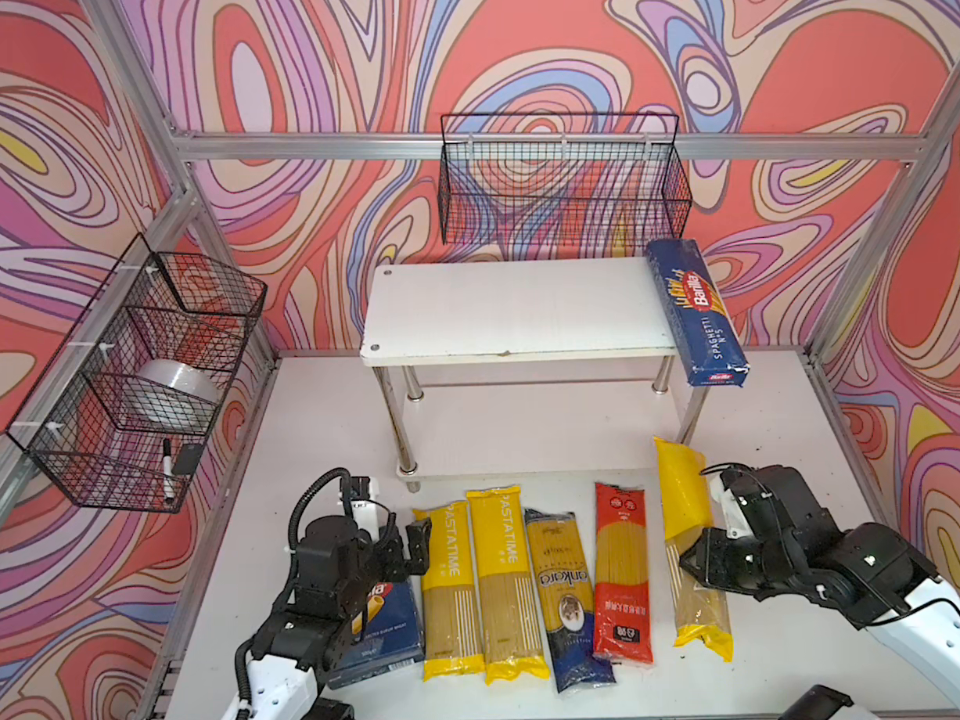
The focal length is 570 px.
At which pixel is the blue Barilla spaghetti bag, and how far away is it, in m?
(716, 361), 0.692 m
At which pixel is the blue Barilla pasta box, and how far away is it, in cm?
(389, 631), 79.2 cm
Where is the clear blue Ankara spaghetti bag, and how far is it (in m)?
(580, 651), 0.818 m
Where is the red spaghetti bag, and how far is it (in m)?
(623, 608), 0.854 m
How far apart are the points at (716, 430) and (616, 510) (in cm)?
29.2
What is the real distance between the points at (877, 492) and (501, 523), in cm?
71.5
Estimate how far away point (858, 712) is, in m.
0.643
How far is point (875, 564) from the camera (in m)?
0.495
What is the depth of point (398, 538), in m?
0.731
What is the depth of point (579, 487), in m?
1.015
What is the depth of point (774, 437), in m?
1.107
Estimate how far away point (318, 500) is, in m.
0.595
